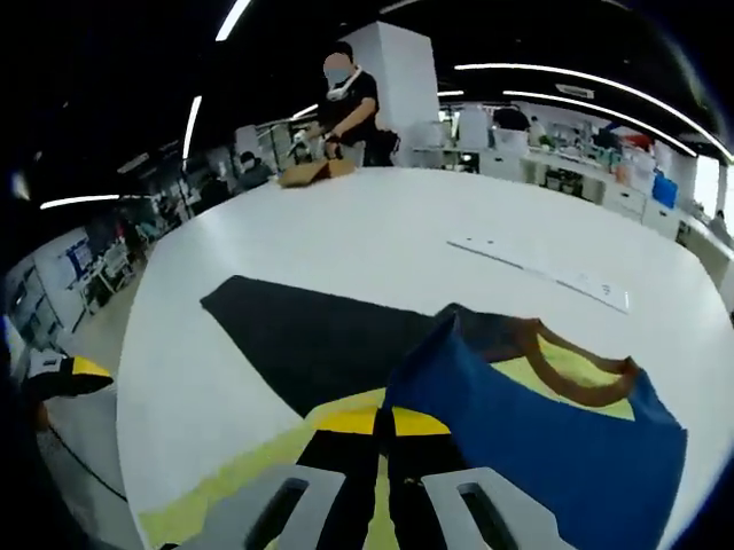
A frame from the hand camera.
The z-distance from the camera to the spot at pixel (415, 364) is 0.13 meters.
The distance from the camera to the spot at pixel (483, 441) comes out to 0.13 meters.
When the person @ (350, 97) and the spot at pixel (244, 214) are compared by camera distance, the farther is the person @ (350, 97).
In camera coordinates, the spot at pixel (554, 173) has a depth of 3.06 meters.
The camera is separated from the spot at pixel (473, 314) by 0.22 meters.
